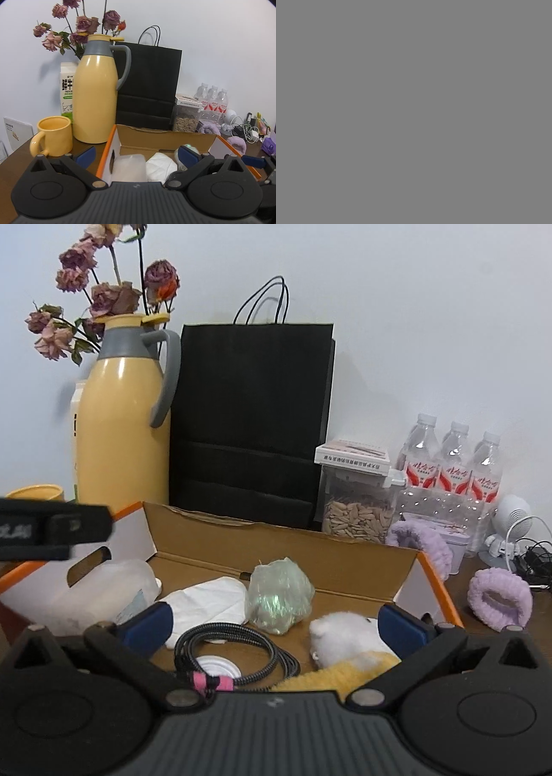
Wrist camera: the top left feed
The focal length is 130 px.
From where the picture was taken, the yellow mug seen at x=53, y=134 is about 25.1 cm away.
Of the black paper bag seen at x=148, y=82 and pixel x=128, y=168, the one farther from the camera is the black paper bag seen at x=148, y=82.
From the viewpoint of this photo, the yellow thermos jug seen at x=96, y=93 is 32.3 cm away.
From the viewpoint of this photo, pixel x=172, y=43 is 50.7 cm away.
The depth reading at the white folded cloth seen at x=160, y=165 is 29.2 cm.
